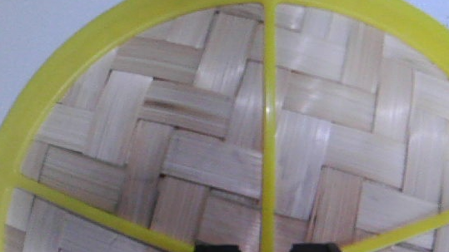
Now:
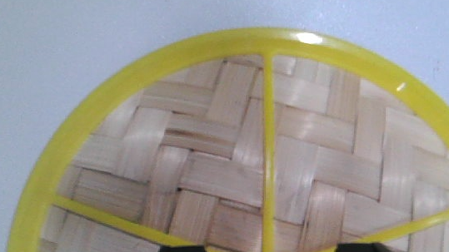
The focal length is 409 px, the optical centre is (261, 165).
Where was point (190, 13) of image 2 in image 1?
out of view
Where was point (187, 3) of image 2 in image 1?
out of view
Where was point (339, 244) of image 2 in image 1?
moved
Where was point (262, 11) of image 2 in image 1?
out of view
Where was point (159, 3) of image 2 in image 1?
out of view
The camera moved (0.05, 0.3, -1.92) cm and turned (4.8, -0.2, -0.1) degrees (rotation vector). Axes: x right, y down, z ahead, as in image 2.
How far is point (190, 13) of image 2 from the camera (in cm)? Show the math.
In image 1: out of view, so can't triangulate
Estimated depth ≈ 33.8 cm
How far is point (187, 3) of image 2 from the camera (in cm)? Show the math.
In image 1: out of view, so can't triangulate
Estimated depth ≈ 34.0 cm
